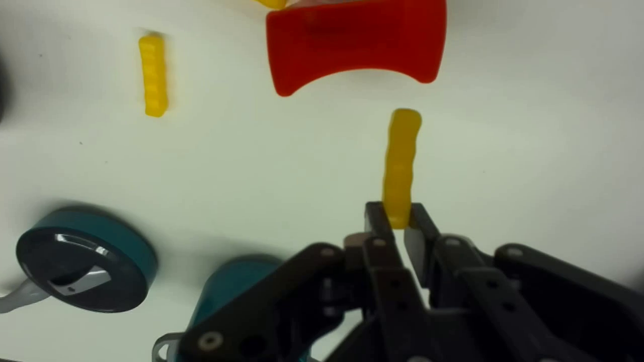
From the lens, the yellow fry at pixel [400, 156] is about 6.2 inches away.
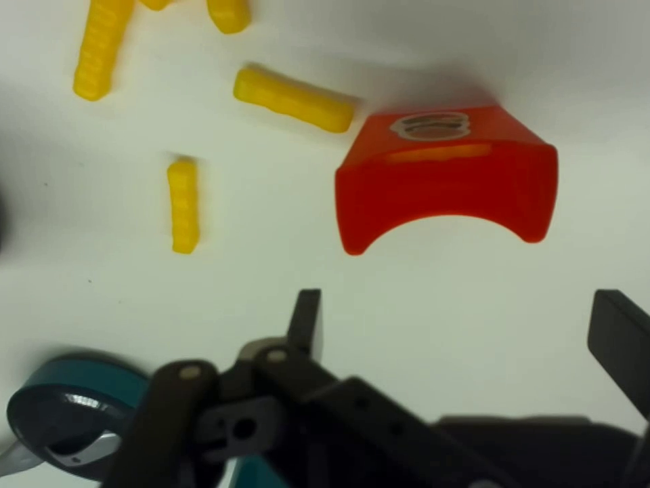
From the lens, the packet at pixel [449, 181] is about 7.0 inches away.
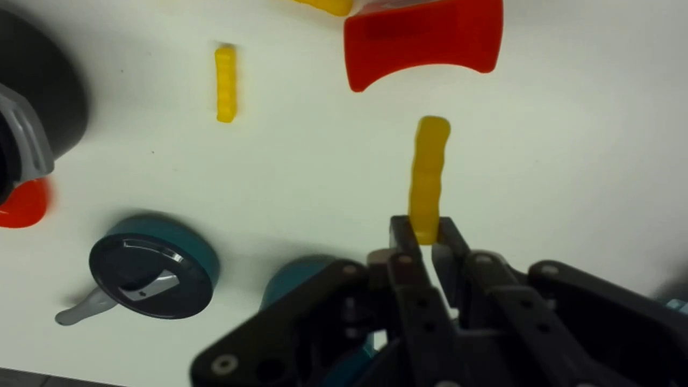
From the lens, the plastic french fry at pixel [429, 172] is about 6.2 inches away.
